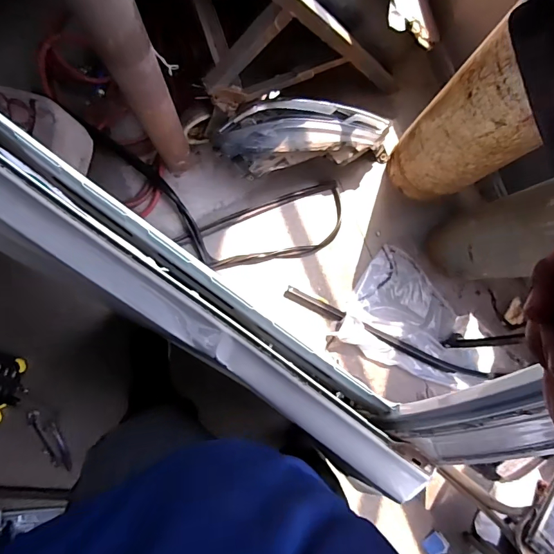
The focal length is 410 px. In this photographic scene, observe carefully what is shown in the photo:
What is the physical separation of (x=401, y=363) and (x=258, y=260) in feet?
1.932

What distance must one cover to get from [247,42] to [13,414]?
1.259 m

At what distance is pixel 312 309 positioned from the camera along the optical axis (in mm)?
1369

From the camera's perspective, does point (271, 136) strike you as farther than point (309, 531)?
Yes

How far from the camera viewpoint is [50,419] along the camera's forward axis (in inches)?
51.76

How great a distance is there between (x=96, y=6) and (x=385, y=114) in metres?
1.216

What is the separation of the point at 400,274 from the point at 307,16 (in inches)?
33.61

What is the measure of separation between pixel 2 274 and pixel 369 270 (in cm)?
112.2

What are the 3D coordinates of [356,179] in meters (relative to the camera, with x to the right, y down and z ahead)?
(0.274, -0.338, 1.398)

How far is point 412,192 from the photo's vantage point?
1.335 m

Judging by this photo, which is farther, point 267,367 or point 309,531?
point 267,367

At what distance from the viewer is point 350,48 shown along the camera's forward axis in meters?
1.064

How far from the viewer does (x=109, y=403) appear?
4.287ft

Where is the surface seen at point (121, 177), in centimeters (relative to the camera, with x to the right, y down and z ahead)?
(-49.3, -31.6, 133.1)

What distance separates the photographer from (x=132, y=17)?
0.613 meters

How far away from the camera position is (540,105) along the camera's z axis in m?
0.165

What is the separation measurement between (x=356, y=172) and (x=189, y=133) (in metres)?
0.565

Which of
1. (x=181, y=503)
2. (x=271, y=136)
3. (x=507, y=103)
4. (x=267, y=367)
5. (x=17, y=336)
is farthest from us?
(x=17, y=336)

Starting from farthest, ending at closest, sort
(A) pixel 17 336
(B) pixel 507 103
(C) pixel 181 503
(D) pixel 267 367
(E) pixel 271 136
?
(A) pixel 17 336
(E) pixel 271 136
(B) pixel 507 103
(D) pixel 267 367
(C) pixel 181 503

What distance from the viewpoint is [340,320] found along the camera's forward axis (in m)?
1.363

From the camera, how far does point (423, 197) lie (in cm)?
131.2

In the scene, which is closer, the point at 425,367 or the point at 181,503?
the point at 181,503

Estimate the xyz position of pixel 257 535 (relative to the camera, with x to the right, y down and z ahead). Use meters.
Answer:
(-0.010, 0.143, 0.235)
